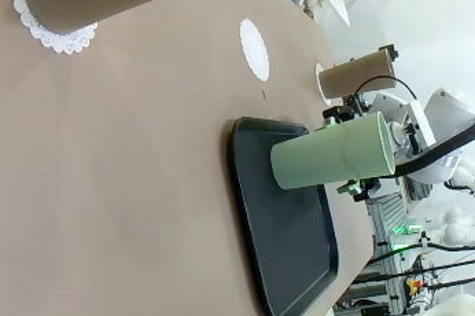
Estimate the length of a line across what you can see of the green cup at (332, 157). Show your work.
Actual size ~ 7.4 cm
Opposite edges: (326, 126), (337, 181)
Size in pixels = sqrt((337 - 326)**2 + (181 - 126)**2) = 56 px
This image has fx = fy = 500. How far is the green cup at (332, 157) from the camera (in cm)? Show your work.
Distance from the camera = focal length * actual size / size in pixels = 500 * 7.4 / 56 = 66.1 cm
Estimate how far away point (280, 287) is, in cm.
63.1
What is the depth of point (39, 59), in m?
0.304
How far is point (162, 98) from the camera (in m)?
0.455
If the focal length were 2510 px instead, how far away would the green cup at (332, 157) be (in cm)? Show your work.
Distance from the camera = focal length * actual size / size in pixels = 2510 * 7.4 / 56 = 331.7 cm
